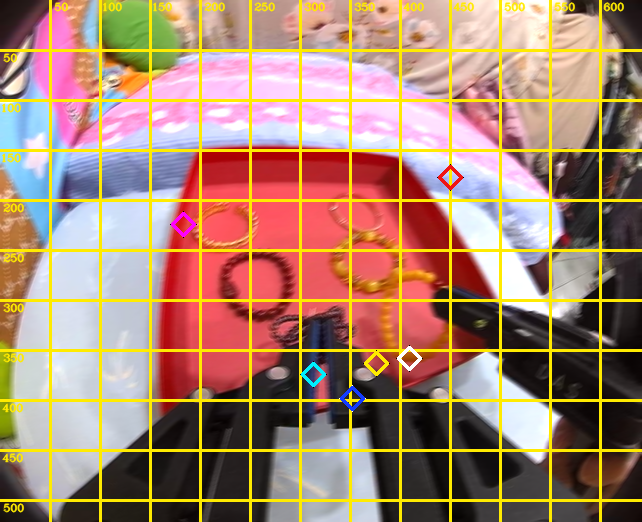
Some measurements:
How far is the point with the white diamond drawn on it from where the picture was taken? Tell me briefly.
About 0.160 m.
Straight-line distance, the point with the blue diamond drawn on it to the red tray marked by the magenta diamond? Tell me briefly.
Close to 0.170 m.
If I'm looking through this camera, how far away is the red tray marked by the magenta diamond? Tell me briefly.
Roughly 0.170 m.
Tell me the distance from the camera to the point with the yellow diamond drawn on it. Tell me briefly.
Somewhere near 0.169 m.
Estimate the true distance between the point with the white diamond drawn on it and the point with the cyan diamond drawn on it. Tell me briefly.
That's roughly 0.106 m.
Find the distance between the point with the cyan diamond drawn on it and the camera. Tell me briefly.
The depth is 0.083 m.
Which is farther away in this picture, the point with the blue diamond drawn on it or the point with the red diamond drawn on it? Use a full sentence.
That would be the point with the red diamond drawn on it.
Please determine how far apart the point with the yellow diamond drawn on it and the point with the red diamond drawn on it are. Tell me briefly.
Roughly 0.348 m.
